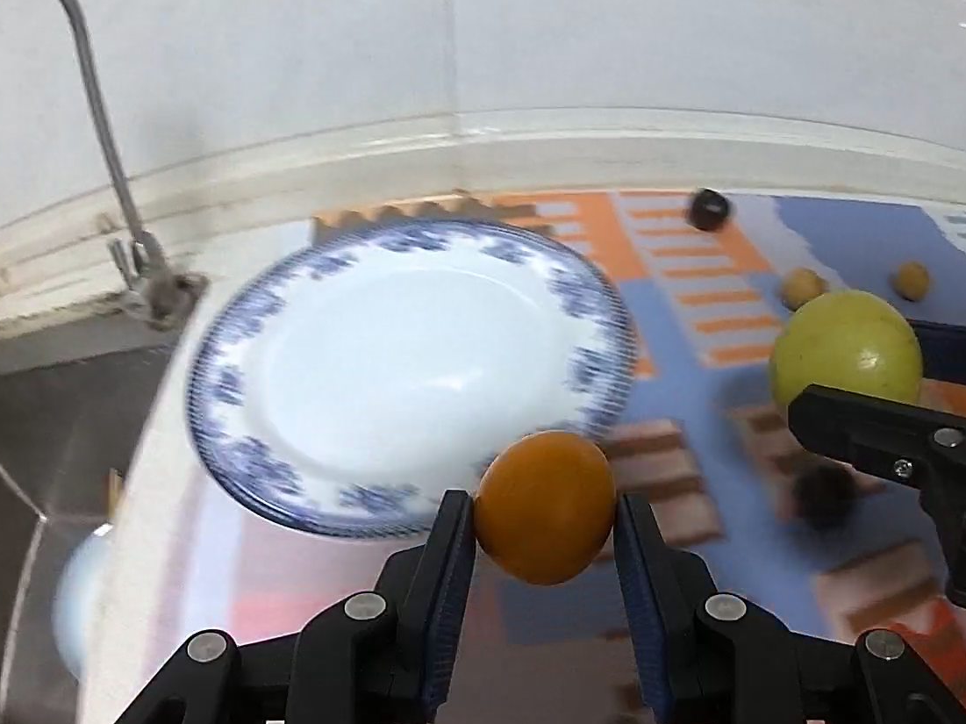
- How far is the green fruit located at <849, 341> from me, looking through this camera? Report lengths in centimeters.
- Close to 13.4 centimeters.
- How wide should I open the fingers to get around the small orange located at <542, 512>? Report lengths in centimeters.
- 3.0 centimeters
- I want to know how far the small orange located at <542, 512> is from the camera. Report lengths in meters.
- I'd say 0.111 meters.
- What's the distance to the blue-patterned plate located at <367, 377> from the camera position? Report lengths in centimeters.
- It's about 24.0 centimeters away.
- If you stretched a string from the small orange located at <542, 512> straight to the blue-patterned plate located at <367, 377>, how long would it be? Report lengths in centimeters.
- Somewhere around 15.5 centimeters.
